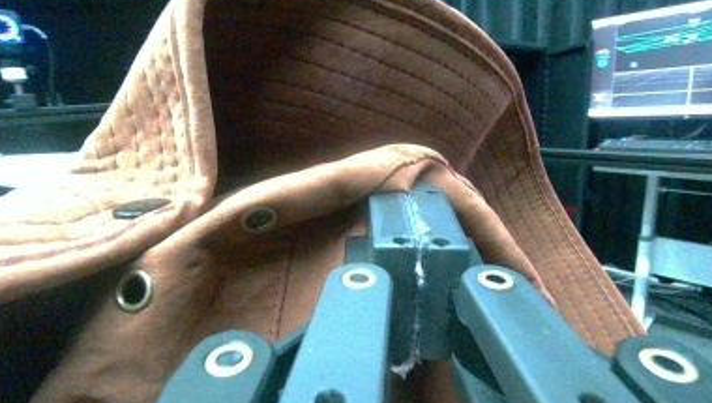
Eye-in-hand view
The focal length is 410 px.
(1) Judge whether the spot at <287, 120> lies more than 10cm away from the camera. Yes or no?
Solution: Yes.
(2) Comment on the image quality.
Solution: Grainy and slightly soft, with a dark background
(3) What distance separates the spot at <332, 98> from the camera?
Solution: 17.5cm from the camera.
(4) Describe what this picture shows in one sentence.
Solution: A dark grey robot gripper is pinching the fabric of a brown hat with stitched brim and metal eyelets, with a lit screen in the background.
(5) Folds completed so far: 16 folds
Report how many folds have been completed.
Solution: 16 folds have been completed.
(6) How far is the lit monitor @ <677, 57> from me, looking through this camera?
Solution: Approximately 128.9cm.
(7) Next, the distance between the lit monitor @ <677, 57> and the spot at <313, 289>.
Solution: roughly 165.9cm
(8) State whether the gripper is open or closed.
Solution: Closed, pinching brown fabric
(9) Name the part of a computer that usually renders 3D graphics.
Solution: The graphics processor (GPU)
